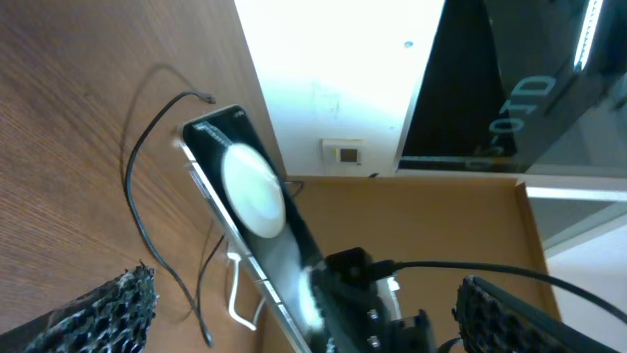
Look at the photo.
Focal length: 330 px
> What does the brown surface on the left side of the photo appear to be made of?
Wood or wood-effect material
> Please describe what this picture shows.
The picture shows a tilted close-up view of a glossy black device with a silver edge and a pale oval reflection, with cables, a brown wood-grain surface, a tan panel and a dark reflective panel around it, and dark textured gripper fingers at the lower edges.
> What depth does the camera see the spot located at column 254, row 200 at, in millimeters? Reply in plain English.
In this image, the depth of the spot located at column 254, row 200 is roughly 177 millimetres.
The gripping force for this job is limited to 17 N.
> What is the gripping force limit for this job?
The gripping force limit is 17 N.
